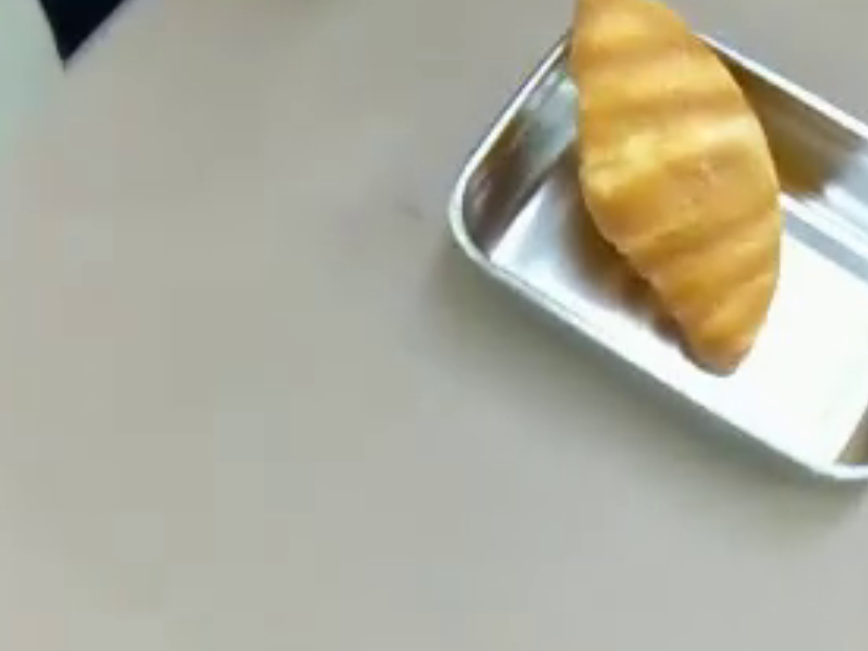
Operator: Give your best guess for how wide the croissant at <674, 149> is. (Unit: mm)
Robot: Looks like 66 mm.
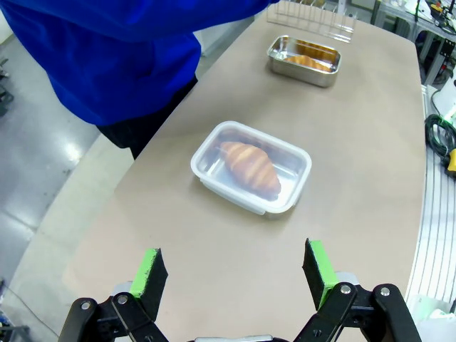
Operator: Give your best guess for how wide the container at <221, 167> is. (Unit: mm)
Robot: Looks like 136 mm.
